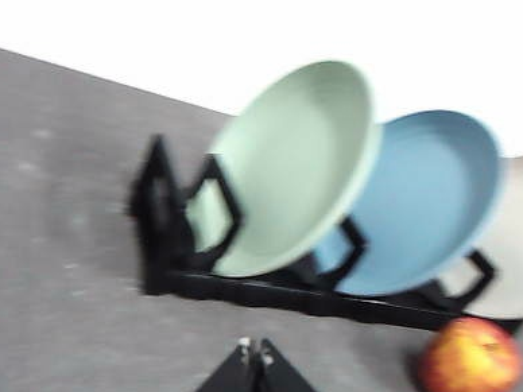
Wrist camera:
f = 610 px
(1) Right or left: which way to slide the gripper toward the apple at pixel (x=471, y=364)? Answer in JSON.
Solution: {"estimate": "right"}
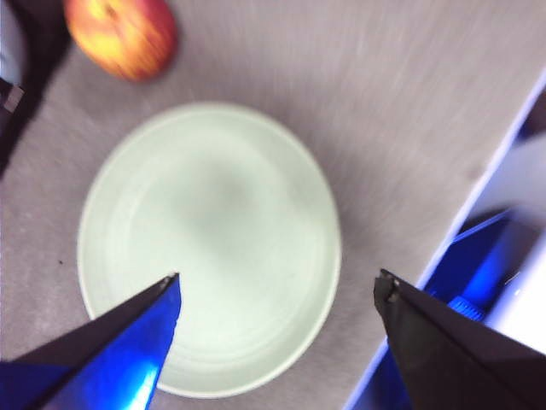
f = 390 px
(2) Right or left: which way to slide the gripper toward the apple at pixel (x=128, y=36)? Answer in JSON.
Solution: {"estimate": "left"}
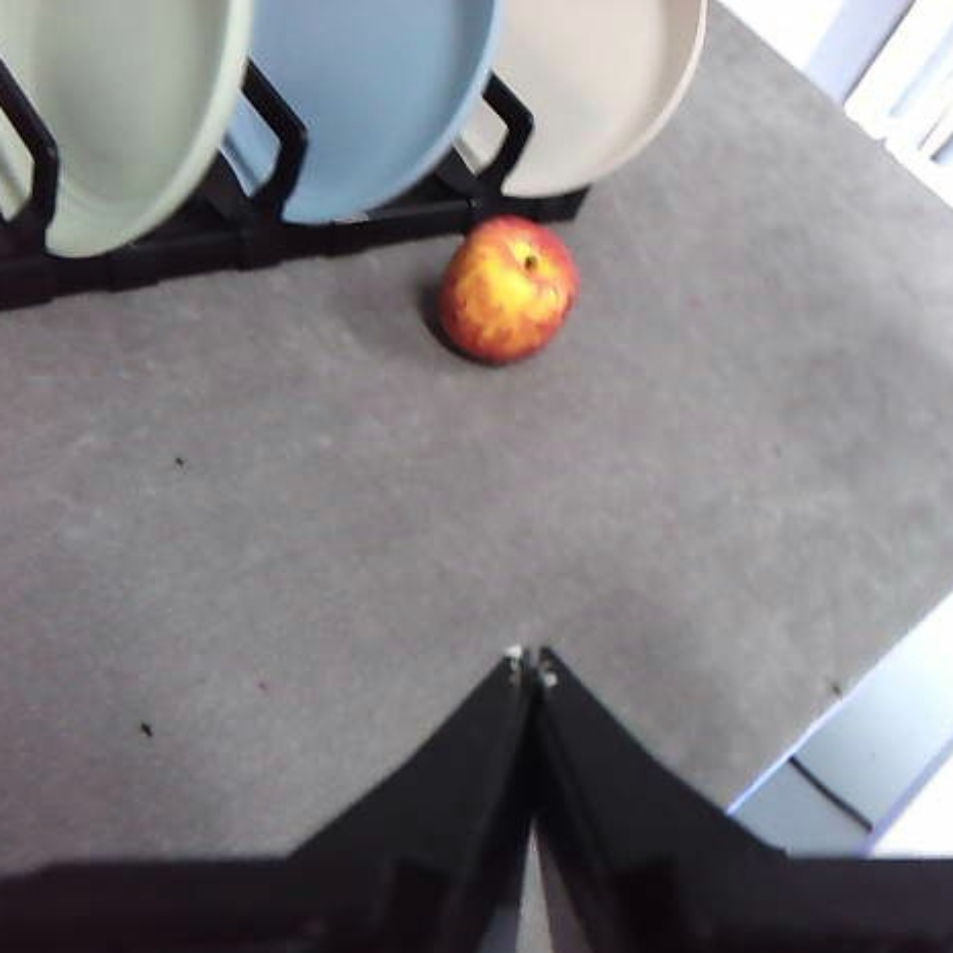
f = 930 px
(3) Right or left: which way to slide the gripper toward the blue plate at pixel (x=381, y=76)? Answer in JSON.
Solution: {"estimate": "left"}
